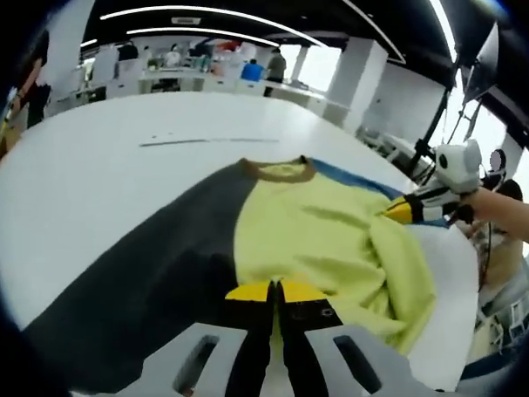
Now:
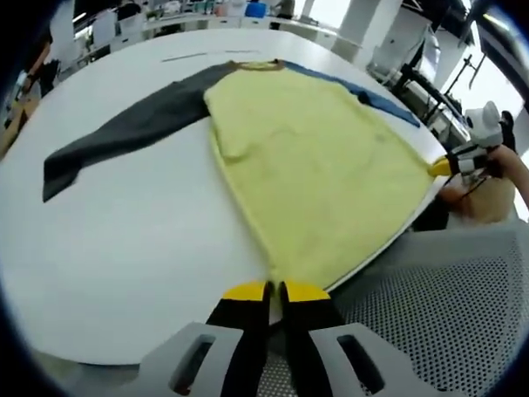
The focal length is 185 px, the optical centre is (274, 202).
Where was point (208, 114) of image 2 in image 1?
hidden
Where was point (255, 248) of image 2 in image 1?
out of view
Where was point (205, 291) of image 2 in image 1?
out of view
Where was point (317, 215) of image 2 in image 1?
out of view
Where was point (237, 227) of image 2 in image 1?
out of view
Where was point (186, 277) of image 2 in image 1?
out of view
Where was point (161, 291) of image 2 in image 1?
out of view
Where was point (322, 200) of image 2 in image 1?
out of view
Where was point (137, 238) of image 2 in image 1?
out of view
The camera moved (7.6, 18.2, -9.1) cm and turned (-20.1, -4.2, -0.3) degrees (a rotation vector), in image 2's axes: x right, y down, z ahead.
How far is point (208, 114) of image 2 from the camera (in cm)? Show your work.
In image 1: hidden, so can't triangulate
Depth by eye ≈ 21.3 cm
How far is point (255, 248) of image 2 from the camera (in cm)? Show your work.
In image 1: out of view, so can't triangulate
Depth by eye ≈ 14.2 cm
